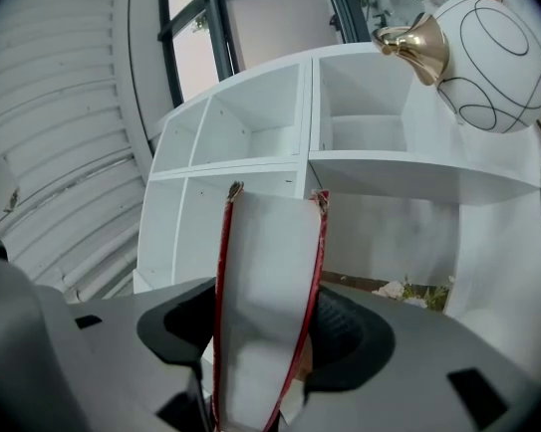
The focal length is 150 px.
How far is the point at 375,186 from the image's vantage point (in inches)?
11.69

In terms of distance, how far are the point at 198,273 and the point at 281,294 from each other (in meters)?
0.461

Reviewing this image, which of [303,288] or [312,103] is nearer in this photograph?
[303,288]

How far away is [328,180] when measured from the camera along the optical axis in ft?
1.051

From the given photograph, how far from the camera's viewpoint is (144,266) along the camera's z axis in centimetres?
53.9

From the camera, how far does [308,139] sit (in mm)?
237

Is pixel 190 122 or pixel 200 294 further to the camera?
pixel 190 122

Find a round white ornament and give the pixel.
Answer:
(490,59)

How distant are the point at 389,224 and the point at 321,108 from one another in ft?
2.127

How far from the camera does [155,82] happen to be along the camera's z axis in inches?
37.07

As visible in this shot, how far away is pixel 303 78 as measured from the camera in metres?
0.254

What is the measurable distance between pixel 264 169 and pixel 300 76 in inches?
9.53

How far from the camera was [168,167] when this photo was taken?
1.923 feet

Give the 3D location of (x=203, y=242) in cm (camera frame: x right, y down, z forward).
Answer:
(-21.4, 8.8, 45.8)

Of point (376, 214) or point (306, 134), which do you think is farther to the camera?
point (376, 214)

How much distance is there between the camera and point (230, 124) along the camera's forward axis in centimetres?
49.7

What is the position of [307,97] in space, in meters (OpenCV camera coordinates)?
(0.077, -0.236, 0.246)

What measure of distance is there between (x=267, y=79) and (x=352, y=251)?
33.64 inches
